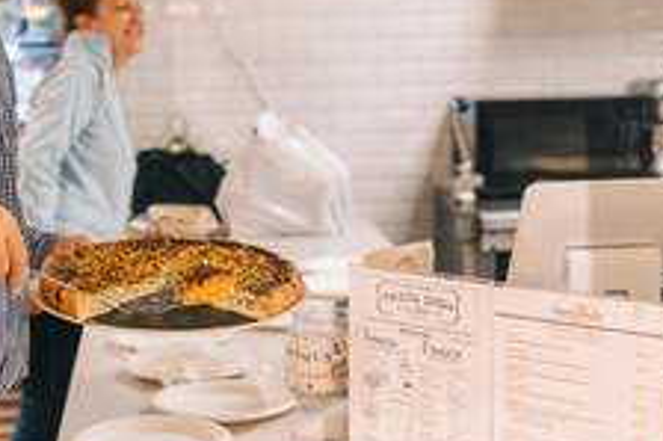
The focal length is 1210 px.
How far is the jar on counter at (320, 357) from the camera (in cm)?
205.7
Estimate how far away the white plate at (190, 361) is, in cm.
239.5
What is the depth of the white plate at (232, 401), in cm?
218.2
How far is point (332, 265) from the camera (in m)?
3.297
